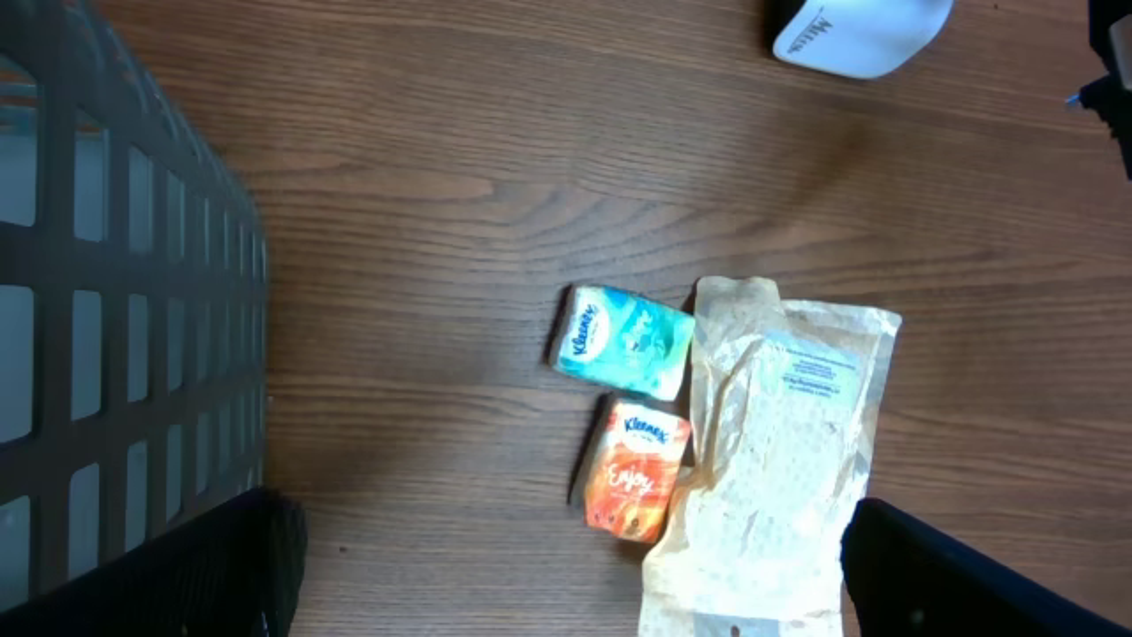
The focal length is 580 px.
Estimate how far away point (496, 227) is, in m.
0.342
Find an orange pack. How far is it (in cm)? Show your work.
Location: (627, 476)
Endpoints: (611, 531), (648, 407)
Apparent size = √((648 − 611)² + (531 − 407)²) = 129 px
Actual size ≈ 7.5 cm
Distance from the camera = focal length × actual size ÷ apparent size = 580 × 7.5 ÷ 129 = 33.7 cm
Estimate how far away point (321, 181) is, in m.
0.322
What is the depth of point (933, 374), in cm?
40.5
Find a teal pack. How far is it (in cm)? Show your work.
Location: (623, 342)
Endpoints: (563, 324), (685, 357)
Apparent size = √((685 − 563)² + (357 − 324)²) = 126 px
Actual size ≈ 7.4 cm
Distance from the camera = focal length × actual size ÷ apparent size = 580 × 7.4 ÷ 126 = 34.1 cm
